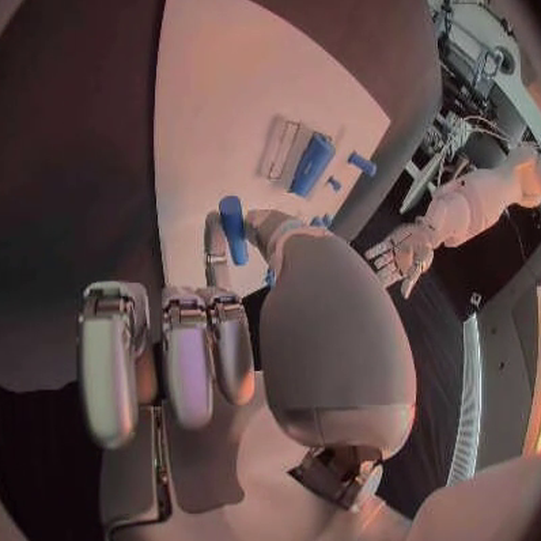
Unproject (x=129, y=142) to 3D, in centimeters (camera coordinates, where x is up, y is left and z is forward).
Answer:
(7.5, 9.9, 9.4)

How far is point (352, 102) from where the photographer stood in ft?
0.632

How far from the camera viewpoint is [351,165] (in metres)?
0.297

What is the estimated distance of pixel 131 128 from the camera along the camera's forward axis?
8.8 centimetres

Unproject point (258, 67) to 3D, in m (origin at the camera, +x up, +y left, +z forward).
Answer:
(0.129, 0.006, 0.111)

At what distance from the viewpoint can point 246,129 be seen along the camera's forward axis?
5.75 inches

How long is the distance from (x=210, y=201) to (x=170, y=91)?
9.8cm

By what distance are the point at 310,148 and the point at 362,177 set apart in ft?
0.881

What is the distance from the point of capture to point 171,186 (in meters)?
0.138

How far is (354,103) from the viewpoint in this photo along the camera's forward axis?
19.6 cm

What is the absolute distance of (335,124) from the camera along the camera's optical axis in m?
0.204

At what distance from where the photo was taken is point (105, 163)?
89 millimetres

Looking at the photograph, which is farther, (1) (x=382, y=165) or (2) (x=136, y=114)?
(1) (x=382, y=165)

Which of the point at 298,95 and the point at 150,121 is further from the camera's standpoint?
the point at 298,95

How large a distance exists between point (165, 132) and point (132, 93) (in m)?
0.034

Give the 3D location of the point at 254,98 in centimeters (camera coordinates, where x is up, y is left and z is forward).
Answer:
(11.7, 1.1, 12.8)

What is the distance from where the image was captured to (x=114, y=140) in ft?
0.278

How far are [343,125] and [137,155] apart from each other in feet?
0.811

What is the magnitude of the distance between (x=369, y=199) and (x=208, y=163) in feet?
1.794

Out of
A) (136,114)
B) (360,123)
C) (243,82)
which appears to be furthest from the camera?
(360,123)

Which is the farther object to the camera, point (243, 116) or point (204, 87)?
point (243, 116)

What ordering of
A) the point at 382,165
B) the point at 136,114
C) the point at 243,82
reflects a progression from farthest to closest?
the point at 382,165, the point at 243,82, the point at 136,114
